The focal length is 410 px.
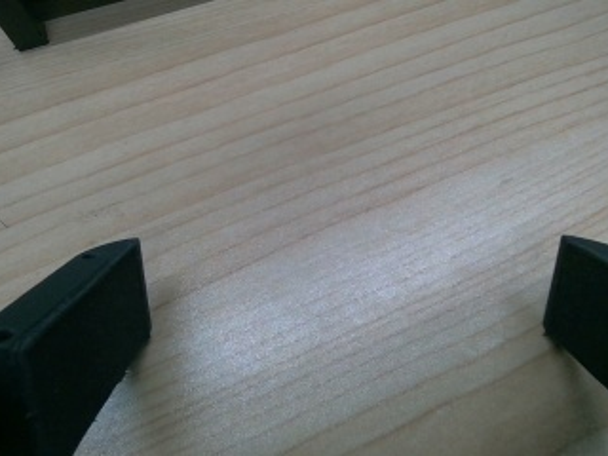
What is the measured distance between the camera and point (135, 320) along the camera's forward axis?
81 millimetres

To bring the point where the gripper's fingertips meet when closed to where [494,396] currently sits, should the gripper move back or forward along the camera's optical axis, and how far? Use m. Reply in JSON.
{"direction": "back", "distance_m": 0.020}

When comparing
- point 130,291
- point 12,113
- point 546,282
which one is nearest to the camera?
point 130,291

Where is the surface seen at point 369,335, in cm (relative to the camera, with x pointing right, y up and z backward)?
(1.6, -2.6, -9.9)

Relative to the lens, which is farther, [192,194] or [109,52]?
[109,52]

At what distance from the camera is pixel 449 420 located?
0.091m

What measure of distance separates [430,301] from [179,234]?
0.067 meters

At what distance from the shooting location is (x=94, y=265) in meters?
0.072

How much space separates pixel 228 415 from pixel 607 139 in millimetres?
131

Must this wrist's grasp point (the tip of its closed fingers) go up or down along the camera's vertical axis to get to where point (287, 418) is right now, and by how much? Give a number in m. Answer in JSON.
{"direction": "down", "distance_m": 0.035}

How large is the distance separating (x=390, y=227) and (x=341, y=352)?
0.036m

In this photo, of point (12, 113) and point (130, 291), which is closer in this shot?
point (130, 291)

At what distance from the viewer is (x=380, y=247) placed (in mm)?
109

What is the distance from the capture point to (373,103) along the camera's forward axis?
129 mm

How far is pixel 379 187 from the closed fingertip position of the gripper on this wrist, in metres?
0.023

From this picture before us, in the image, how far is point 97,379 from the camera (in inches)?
2.71

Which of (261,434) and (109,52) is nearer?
(261,434)

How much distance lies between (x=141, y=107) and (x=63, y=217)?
0.041m

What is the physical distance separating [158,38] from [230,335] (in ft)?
0.347

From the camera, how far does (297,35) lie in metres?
0.142

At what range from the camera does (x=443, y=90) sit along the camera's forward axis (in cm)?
13.1

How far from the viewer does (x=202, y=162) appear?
0.120m

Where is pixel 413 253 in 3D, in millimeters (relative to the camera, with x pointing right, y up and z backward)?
(28, -7, -108)

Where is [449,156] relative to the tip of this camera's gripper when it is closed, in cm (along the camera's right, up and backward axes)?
(3.3, 2.8, -0.7)

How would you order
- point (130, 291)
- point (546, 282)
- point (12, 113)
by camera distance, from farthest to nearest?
point (12, 113)
point (546, 282)
point (130, 291)

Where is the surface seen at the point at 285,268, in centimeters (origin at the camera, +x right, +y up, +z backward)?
(-0.5, -1.1, -10.6)
